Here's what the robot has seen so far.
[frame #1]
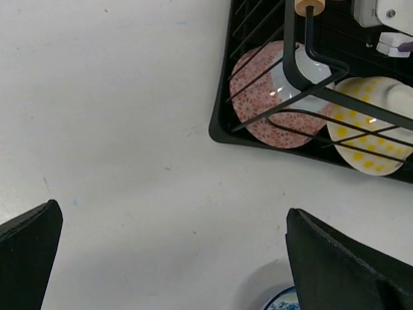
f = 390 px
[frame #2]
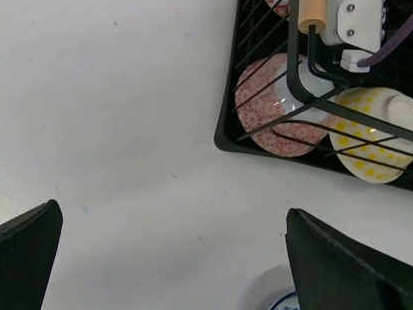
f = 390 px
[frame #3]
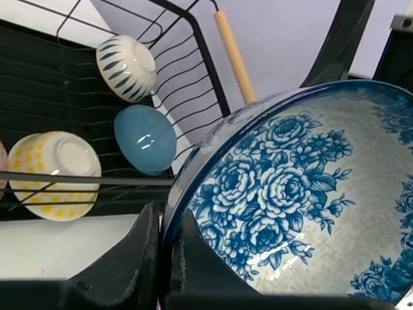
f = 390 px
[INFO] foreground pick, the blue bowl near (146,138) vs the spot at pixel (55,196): spot at pixel (55,196)
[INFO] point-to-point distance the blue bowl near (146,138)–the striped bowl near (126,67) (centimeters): 12
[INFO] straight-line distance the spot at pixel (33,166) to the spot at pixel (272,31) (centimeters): 49
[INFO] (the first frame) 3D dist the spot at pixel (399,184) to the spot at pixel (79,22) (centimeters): 46
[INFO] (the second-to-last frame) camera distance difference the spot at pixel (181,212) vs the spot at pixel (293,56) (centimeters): 13
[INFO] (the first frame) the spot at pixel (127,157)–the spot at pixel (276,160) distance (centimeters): 18
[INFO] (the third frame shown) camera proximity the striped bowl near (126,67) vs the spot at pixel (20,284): spot at pixel (20,284)
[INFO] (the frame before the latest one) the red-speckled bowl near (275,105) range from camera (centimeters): 39
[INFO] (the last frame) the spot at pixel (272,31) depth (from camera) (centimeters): 72
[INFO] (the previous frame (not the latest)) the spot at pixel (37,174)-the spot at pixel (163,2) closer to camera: spot at pixel (37,174)
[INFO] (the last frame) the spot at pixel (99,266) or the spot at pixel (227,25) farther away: spot at pixel (227,25)
